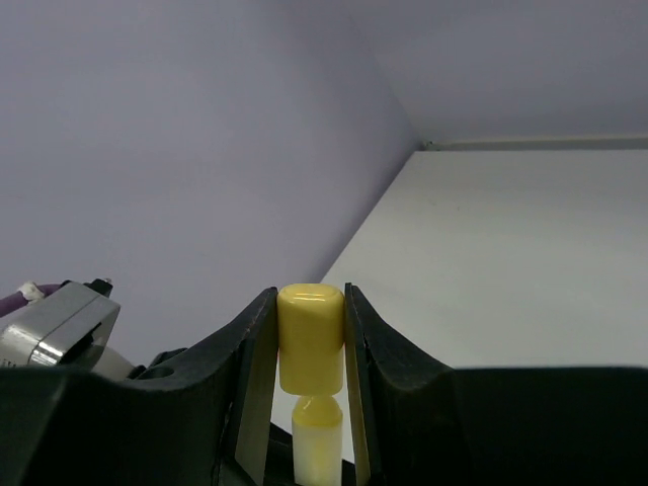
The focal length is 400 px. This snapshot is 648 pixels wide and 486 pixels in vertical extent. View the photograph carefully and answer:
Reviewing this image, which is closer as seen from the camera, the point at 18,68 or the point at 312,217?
the point at 18,68

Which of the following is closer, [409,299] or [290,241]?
[409,299]

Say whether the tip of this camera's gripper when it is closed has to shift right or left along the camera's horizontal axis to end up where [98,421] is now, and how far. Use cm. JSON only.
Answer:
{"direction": "left", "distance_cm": 1.6}

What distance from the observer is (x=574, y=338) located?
425mm

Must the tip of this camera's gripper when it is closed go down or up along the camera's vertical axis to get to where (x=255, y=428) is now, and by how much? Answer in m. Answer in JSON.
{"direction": "down", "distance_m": 0.023}

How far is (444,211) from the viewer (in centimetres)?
66.9

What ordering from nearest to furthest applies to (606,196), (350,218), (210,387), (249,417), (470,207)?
(210,387)
(249,417)
(606,196)
(470,207)
(350,218)

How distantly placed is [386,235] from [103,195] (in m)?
0.447

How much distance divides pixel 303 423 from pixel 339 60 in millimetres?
675

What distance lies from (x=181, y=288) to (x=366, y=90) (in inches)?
19.04

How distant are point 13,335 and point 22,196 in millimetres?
415

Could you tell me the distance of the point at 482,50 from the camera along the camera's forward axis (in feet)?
1.930

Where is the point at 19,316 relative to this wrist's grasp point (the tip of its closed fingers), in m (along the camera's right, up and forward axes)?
(-0.112, -0.008, 0.002)

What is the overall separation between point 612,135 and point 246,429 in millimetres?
682

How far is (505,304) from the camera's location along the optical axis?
0.498 meters

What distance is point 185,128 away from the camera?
57.0 centimetres

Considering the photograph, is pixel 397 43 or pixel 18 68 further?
pixel 397 43

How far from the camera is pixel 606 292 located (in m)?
0.436

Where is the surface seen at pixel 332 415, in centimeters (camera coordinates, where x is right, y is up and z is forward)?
(0.3, -6.8, 15.9)

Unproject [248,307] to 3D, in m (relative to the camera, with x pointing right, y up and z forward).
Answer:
(-0.024, -0.019, 0.123)

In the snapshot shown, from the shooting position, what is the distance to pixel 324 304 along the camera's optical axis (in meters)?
0.133

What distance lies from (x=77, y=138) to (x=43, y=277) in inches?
7.11

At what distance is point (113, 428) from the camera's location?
0.039 m

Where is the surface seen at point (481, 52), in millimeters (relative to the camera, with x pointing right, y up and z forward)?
(232, 290, 593)

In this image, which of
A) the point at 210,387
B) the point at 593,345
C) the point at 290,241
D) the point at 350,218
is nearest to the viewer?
the point at 210,387

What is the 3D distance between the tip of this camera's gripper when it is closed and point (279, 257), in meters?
0.556

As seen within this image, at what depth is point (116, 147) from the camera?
52.2 cm
